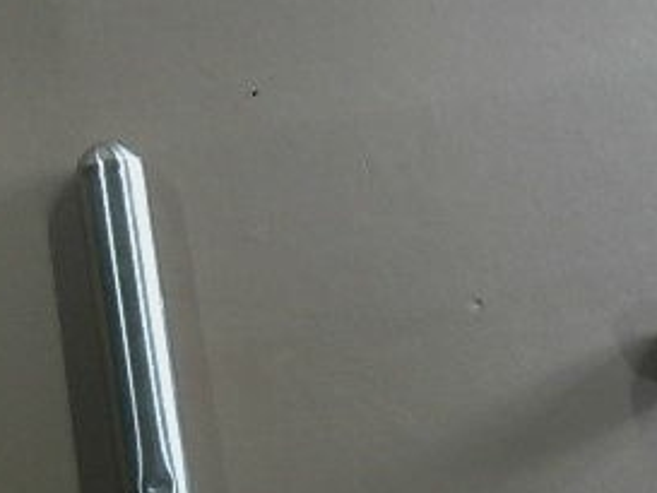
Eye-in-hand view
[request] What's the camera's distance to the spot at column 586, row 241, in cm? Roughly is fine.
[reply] Around 44 cm.
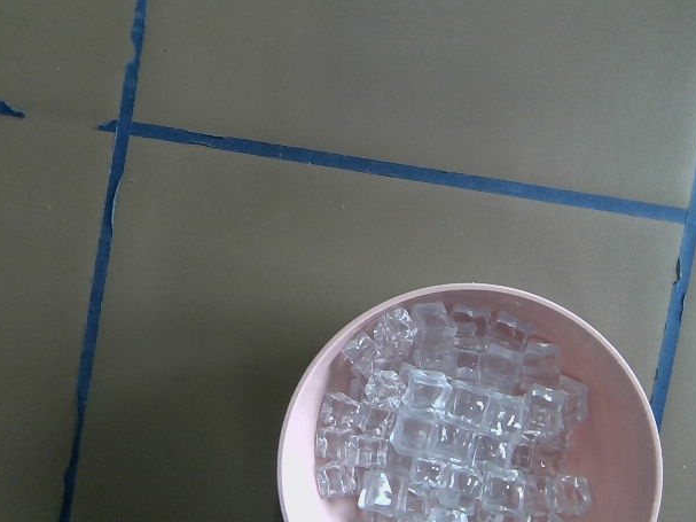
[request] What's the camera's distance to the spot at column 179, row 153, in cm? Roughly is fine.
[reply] Around 38 cm.
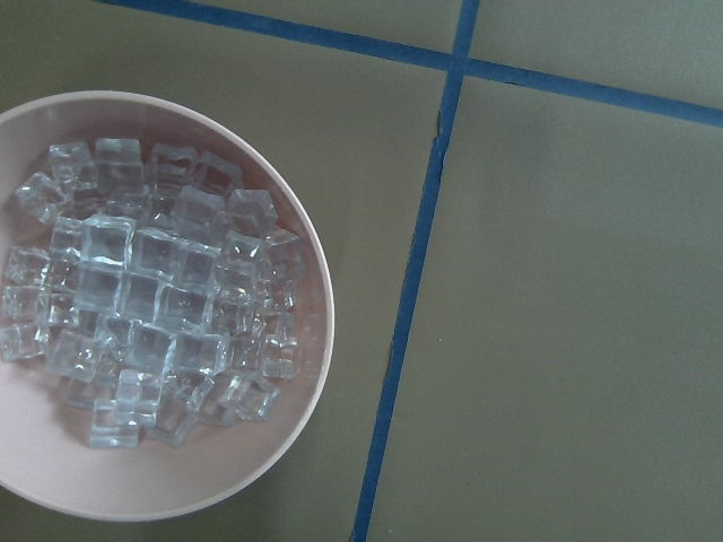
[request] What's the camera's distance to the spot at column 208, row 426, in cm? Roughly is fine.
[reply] Around 30 cm.
